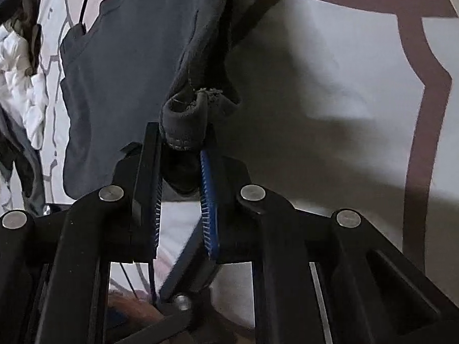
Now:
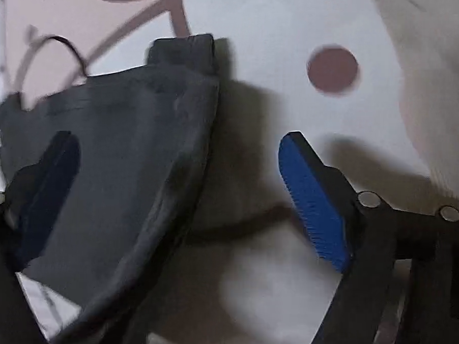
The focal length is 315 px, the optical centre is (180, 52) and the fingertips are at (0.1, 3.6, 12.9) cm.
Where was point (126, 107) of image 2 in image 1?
out of view
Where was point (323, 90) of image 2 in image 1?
out of view
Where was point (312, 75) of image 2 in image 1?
out of view
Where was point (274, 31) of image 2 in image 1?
out of view
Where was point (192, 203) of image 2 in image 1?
[227, 5]
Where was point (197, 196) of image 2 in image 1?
out of view
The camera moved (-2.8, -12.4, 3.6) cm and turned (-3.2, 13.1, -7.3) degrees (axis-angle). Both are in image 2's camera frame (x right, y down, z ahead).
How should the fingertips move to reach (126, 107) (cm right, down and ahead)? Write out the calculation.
Match in image 1: out of view, so can't triangulate
Depth ≈ 20.7 cm
Right of the camera = (x - centre x) · depth / focal length = (126 - 180) · 20.7 / 315 = -3.5 cm
Down from the camera = (y - centre y) · depth / focal length = (107 - 52) · 20.7 / 315 = 3.6 cm
Offset = (right, down, depth) - fingertips = (-3.5, 3.6, 20.7) - (0.1, 3.6, 12.9) = (-3.6, 0.0, 7.8) cm
Would the fingertips close on that exact spot? no
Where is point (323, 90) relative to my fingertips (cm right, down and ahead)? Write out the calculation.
Match in image 1: out of view, so can't triangulate
Depth ≈ 13.6 cm
Right of the camera ≈ 6.7 cm
Down from the camera ≈ 1.8 cm
Offset = (right, down, depth) - fingertips = (6.7, 1.8, 13.6) - (0.1, 3.6, 12.9) = (6.6, -1.8, 0.7) cm
Would the fingertips close on that exact spot? no
